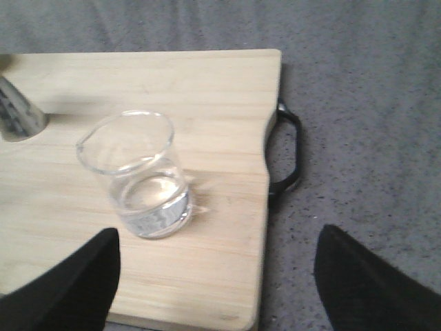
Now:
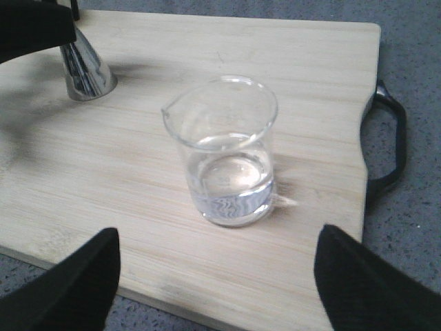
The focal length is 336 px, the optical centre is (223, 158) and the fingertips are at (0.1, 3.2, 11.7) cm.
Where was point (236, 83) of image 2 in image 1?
[136, 115]
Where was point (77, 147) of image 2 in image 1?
[11, 185]
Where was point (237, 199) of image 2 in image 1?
[157, 213]
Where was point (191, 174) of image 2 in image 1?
[112, 197]
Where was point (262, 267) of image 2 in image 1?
[183, 268]
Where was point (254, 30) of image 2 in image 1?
[175, 62]
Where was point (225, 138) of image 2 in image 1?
[137, 162]
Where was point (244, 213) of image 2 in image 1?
[166, 224]
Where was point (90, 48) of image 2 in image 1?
[18, 92]
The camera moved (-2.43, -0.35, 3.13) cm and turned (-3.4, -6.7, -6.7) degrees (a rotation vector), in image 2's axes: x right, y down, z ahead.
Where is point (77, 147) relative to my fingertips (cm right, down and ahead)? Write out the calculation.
Same point in image 1: (11, 185)
Lens distortion: small, but the shift is too small to rely on once the turn is undone
Depth ≈ 23.2 cm
Right of the camera = (x - centre x) · depth / focal length = (77 - 223) · 23.2 / 336 = -10.1 cm
Down from the camera = (y - centre y) · depth / focal length = (147 - 158) · 23.2 / 336 = -0.8 cm
Offset = (right, down, depth) - fingertips = (-10.1, -0.8, 23.2) - (0.1, 3.2, 11.7) = (-10.2, -4.0, 11.5) cm
If I closed now, would that point be between the fingertips? no
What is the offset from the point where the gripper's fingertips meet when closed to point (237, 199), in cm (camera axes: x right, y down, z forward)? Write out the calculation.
Same point in image 1: (157, 213)
Lens distortion: small
With the camera's turn undone = (157, 213) rotated by (3.4, 6.7, 6.7) degrees = (193, 186)
Parallax in x = 193 - 237 = -44 px
Pixels from centre = 193 - 223 = -30 px
Depth = (focal length · move right - pixels from centre · move ahead) / parallax = (336 · (-2.43) - (-30) · 3.13) / (-44) = (-816.48 - (-93.9)) / (-44) = -722.58 / (-44) = 16.4 cm
Right of the camera = (x - centre x) · depth / focal length = (237 - 223) · 16.4 / 336 = 0.7 cm
Down from the camera = (y - centre y) · depth / focal length = (199 - 158) · 16.4 / 336 = 2.0 cm
Offset = (right, down, depth) - fingertips = (0.7, 2.0, 16.4) - (0.1, 3.2, 11.7) = (0.6, -1.2, 4.7) cm
If I closed now, would that point be between the fingertips? no
